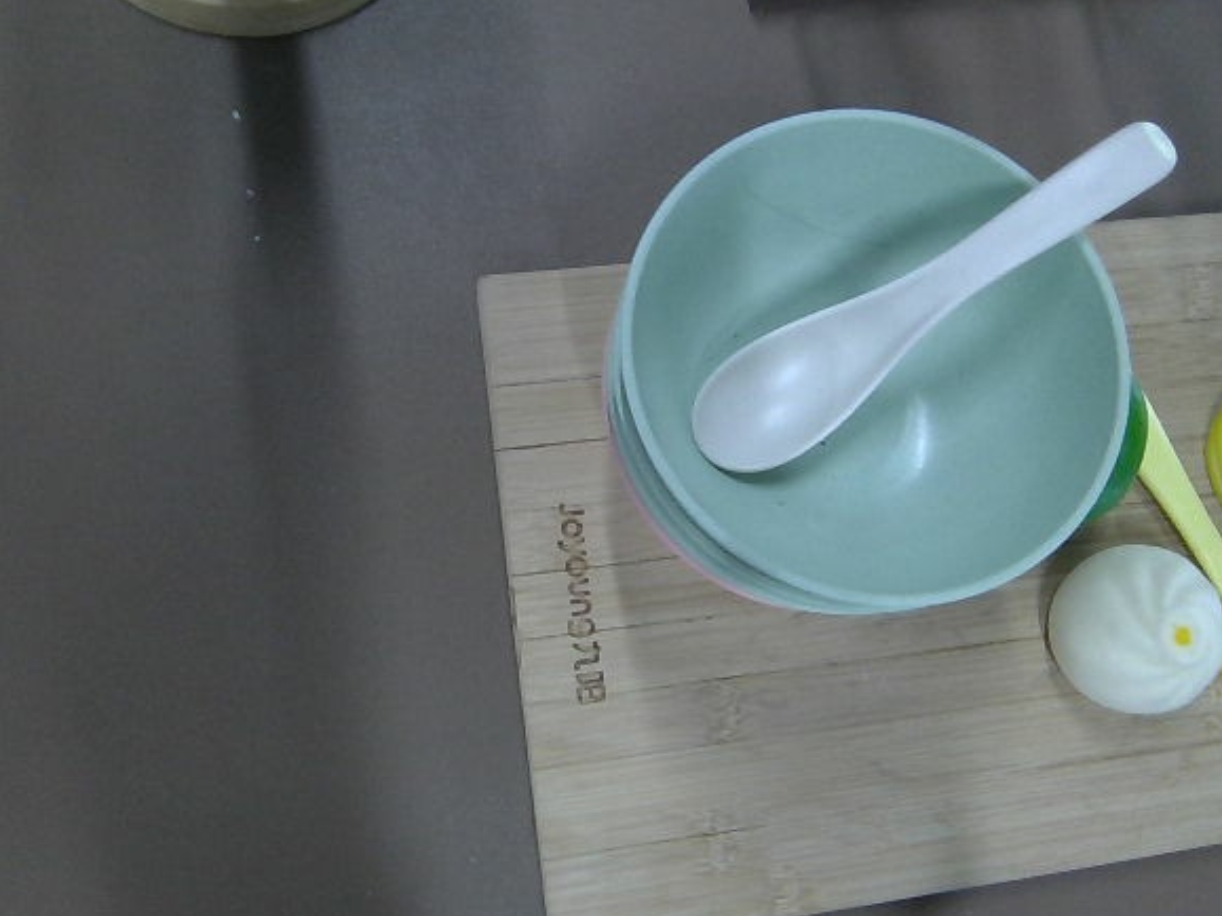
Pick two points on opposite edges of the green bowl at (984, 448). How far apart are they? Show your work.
Actual size ≈ 13.4 cm
Edges: (697, 165), (1045, 556)
Size in pixels = √((1045 − 697)² + (556 − 165)²) = 523 px
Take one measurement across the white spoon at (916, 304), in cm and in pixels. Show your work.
Actual size ≈ 14.8 cm
Edges: (702, 447), (1167, 137)
Size in pixels = √((1167 − 702)² + (447 − 137)²) = 559 px
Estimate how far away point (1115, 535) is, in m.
0.37
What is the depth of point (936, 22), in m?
0.39
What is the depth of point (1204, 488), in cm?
37.3
